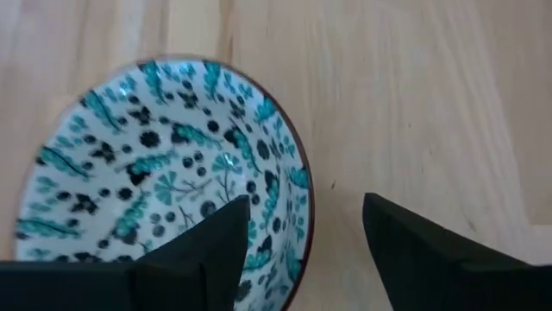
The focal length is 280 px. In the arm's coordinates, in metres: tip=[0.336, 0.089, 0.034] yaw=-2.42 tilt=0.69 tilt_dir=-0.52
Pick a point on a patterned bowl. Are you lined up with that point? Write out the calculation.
Patterned bowl: at (155, 173)
Where the gripper would land if it went straight down: (303, 204)
Error right in the picture ~ -0.080 m
Error up in the picture ~ 0.020 m
Picture right, in the arm's axes = (cos(yaw), sin(yaw)) = (cos(-2.42), sin(-2.42)) = (-0.751, -0.661)
Picture up, in the arm's axes = (-sin(yaw), cos(yaw)) = (0.661, -0.751)
Move = error right * picture right + error up * picture up = -0.080 * (-0.751, -0.661) + 0.020 * (0.661, -0.751) = (0.073, 0.038) m
New position = tip + move = (0.336, 0.089) + (0.073, 0.038) = (0.409, 0.127) m
Length of the move = sqrt(0.073**2 + 0.038**2) = 0.082 m
Lined up (within 0.02 m)? 0.082 >= 0.02, so no
